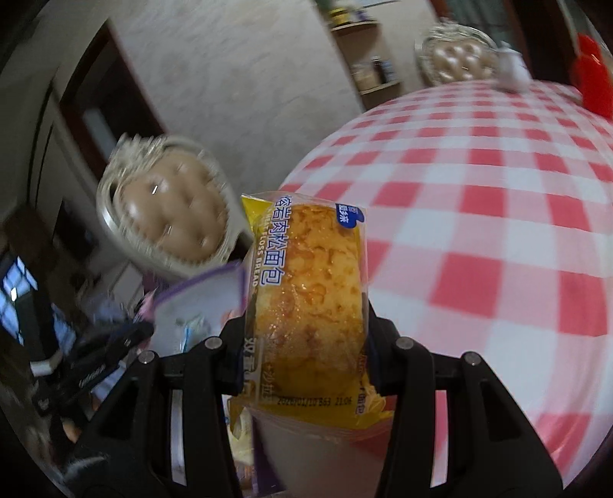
Q1. What's the depth to pixel (505,173) (centimetres)? Spell it out.
A1. nineteen centimetres

Q2. Depth estimate for the box at (199,295), please. (in centimetres) Spell it out.
A2. thirty-five centimetres

Q3. Between the box at (199,295) and pixel (215,340), what's the distance (centimetres)? Spell it out.
A3. thirty-one centimetres

